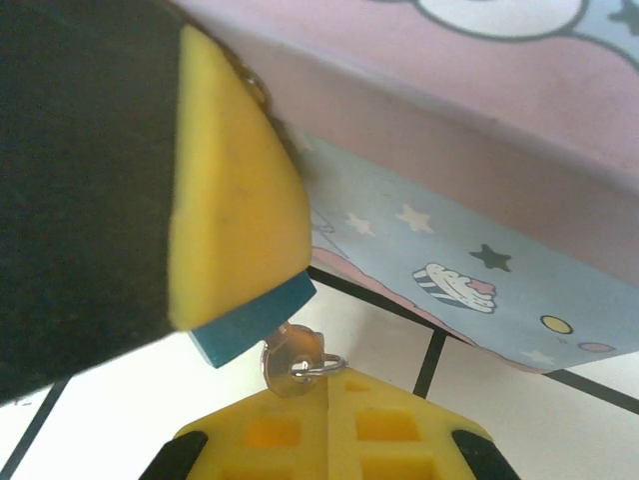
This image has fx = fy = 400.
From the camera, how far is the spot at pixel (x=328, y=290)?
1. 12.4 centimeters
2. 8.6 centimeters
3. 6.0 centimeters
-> 1.
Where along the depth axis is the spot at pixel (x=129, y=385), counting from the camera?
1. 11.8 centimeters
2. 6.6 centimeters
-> 1.
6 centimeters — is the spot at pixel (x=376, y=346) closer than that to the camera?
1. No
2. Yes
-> 1.
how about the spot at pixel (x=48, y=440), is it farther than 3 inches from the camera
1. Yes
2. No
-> 1.
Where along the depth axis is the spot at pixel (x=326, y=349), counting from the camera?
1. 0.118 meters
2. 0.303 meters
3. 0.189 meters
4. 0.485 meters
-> 1.
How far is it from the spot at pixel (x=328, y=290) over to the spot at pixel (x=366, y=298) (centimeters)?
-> 1.2 centimeters
